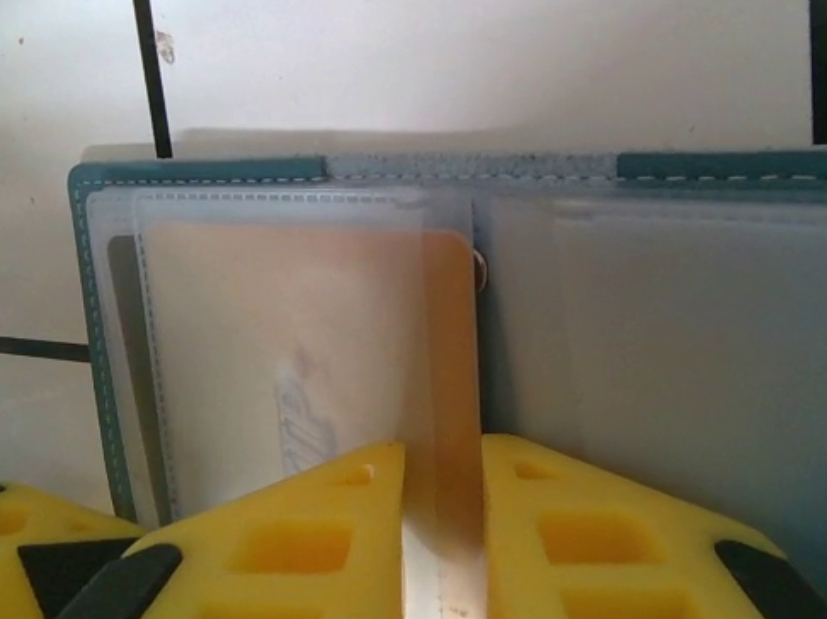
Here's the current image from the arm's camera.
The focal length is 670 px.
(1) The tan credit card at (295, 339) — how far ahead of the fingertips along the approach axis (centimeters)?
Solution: 0.9 centimeters.
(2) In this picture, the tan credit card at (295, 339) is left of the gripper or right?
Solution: Left for the tan credit card at (295, 339).
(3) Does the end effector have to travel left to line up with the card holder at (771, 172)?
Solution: No.
